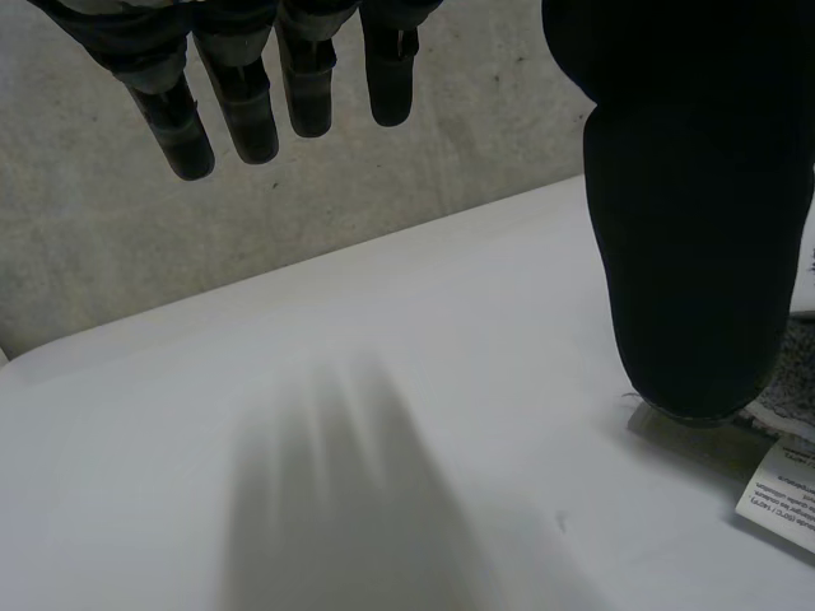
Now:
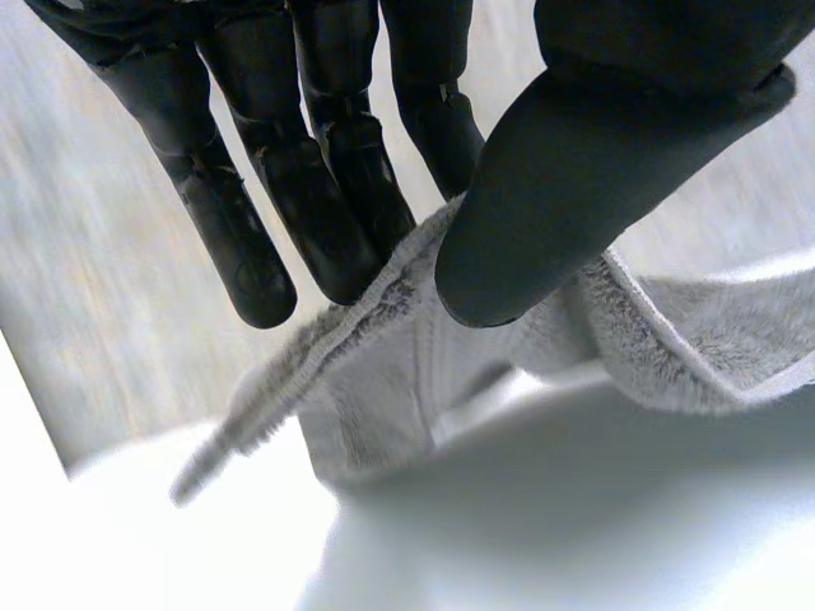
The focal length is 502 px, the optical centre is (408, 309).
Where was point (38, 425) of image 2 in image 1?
out of view
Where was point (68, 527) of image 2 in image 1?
[10, 404]
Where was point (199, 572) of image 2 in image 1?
[148, 414]
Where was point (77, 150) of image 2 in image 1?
out of view
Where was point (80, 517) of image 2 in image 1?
[24, 395]
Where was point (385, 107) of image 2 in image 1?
out of view
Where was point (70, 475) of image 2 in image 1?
[14, 368]
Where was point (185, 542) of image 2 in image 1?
[134, 396]
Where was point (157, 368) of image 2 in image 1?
[97, 249]
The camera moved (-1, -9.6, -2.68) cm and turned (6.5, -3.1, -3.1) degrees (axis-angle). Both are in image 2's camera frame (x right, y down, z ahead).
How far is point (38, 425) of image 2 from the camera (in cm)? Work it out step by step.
In image 1: out of view, so can't triangulate
Depth by eye ≈ 58.7 cm
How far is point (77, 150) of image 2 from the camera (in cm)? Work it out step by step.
In image 1: out of view, so can't triangulate
Depth by eye ≈ 55.8 cm
